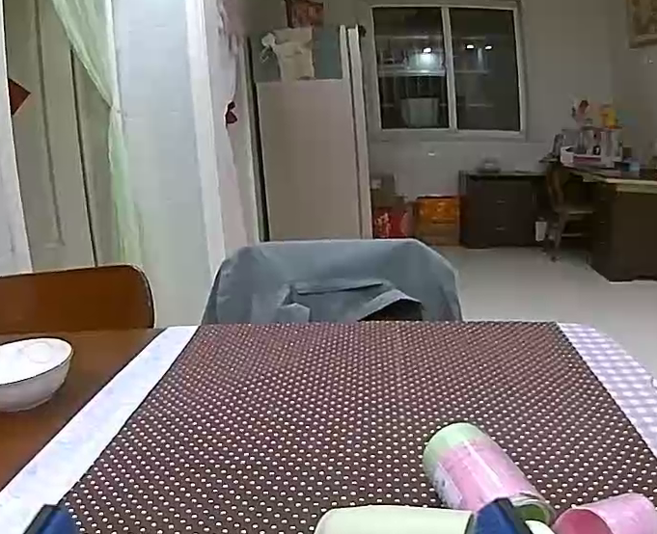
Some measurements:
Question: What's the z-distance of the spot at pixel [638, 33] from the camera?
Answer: It's about 412.4 cm away.

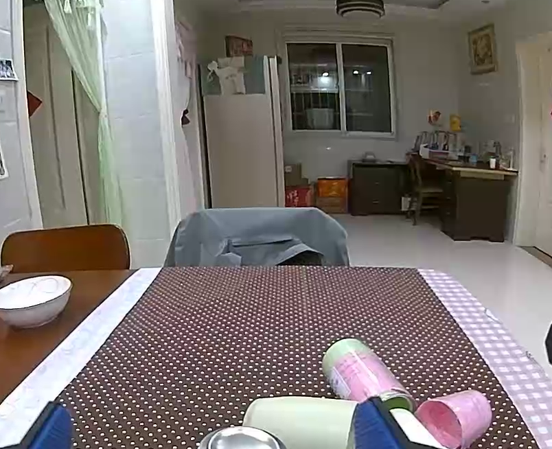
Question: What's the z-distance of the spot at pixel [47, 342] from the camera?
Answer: It's about 61.9 cm away.

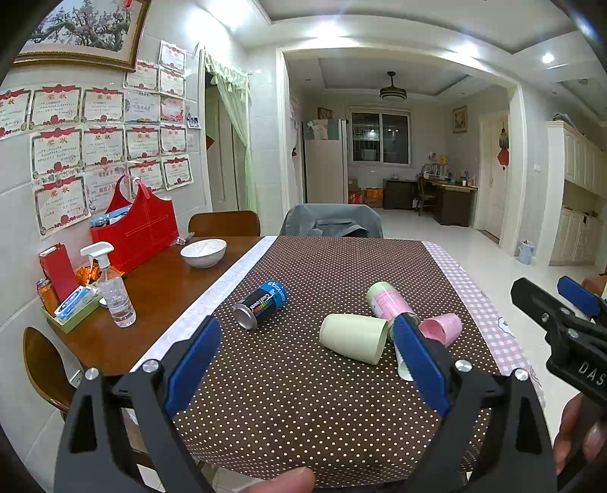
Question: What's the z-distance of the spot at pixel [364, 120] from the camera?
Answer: It's about 442.8 cm away.

